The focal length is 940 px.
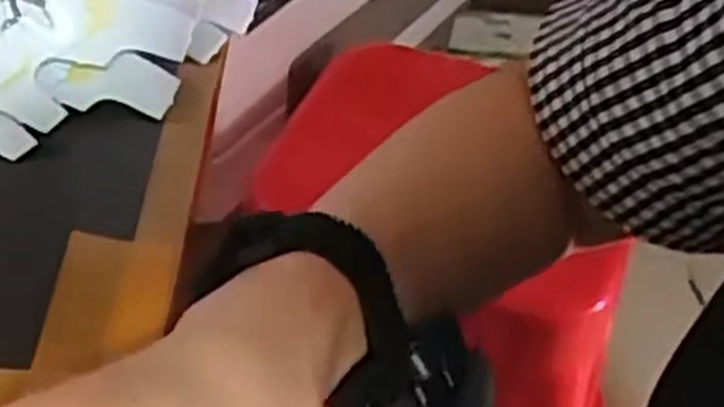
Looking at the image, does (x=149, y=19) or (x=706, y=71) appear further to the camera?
(x=149, y=19)

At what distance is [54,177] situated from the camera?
15.14 inches

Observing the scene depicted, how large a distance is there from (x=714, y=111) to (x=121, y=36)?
23.5 cm

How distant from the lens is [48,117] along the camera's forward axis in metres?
0.38

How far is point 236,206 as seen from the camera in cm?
87.8

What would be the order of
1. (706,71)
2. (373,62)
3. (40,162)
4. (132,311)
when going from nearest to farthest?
(706,71) < (132,311) < (40,162) < (373,62)

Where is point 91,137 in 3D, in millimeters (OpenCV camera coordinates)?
(-118, -29, 395)

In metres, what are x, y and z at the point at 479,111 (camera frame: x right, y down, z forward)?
(0.042, -0.034, 0.364)

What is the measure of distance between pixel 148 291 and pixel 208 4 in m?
0.15

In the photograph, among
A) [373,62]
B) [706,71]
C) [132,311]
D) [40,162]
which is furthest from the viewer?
[373,62]

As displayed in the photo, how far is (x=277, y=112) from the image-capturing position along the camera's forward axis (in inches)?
33.44

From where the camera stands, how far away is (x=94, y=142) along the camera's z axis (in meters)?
0.40

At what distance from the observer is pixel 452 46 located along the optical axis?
1402 mm

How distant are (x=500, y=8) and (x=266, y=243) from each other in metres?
1.18

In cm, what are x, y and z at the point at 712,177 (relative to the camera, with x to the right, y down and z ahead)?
(10.9, -0.9, 32.7)

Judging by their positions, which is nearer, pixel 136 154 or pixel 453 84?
pixel 136 154

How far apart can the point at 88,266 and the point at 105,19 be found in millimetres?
125

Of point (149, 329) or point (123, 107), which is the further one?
point (123, 107)

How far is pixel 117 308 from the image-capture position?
1.093 feet

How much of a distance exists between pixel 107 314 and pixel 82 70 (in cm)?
12.4

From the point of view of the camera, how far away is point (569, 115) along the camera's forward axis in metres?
0.35

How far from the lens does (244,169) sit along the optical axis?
0.86 m

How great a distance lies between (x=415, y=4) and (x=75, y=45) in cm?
64.0
